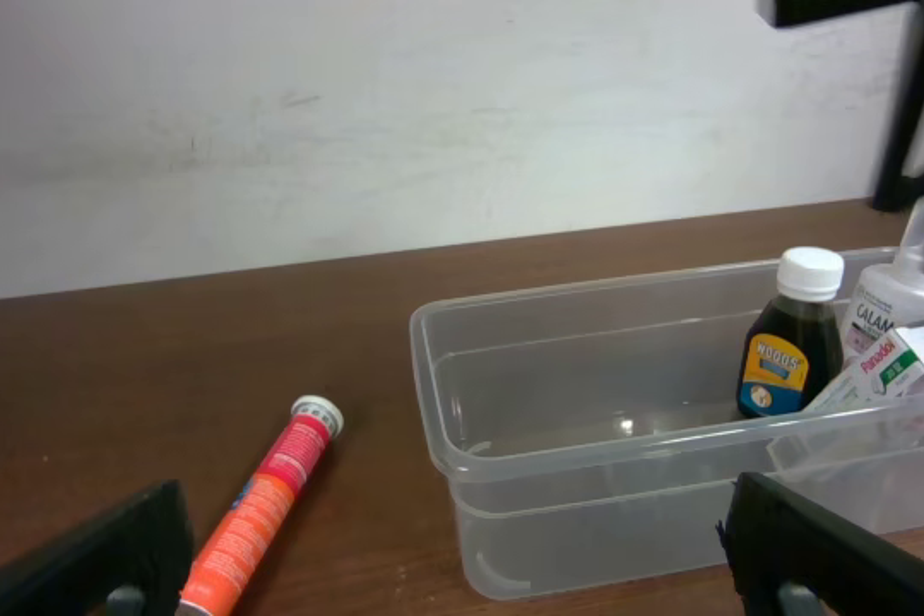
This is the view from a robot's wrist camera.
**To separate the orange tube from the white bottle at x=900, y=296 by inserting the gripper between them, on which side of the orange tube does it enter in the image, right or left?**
right

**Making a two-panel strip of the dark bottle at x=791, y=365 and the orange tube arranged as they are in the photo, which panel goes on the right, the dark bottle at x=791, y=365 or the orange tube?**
the dark bottle

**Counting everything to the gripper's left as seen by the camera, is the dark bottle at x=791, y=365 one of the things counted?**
no

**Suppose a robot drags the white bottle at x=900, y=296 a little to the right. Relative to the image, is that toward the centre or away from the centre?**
away from the centre

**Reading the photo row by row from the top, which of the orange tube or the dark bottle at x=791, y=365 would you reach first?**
the dark bottle

